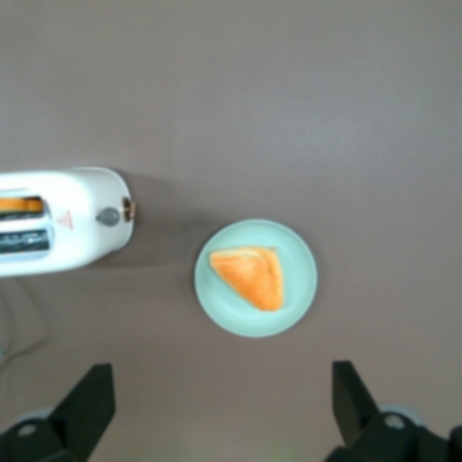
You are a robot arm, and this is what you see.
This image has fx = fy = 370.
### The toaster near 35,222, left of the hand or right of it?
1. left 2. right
1

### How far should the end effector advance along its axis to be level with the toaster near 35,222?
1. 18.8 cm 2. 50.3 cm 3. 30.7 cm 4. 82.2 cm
3

